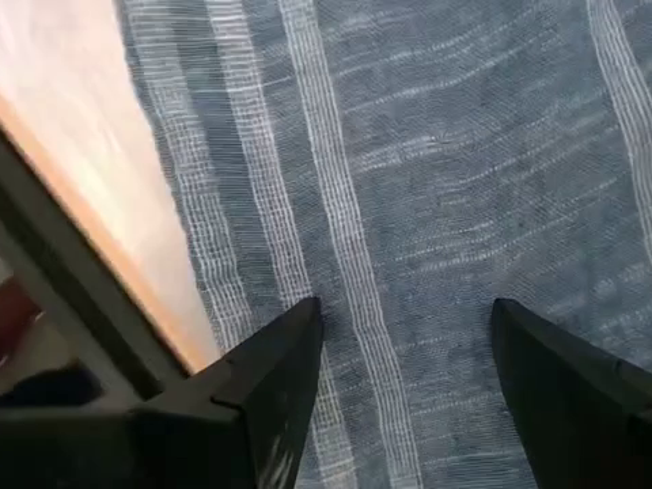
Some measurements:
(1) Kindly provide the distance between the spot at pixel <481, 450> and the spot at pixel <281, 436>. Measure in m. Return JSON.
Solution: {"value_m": 0.060}
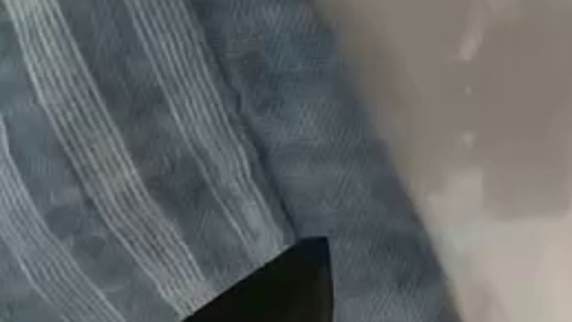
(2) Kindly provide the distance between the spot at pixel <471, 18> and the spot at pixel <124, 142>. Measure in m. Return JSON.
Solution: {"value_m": 0.058}
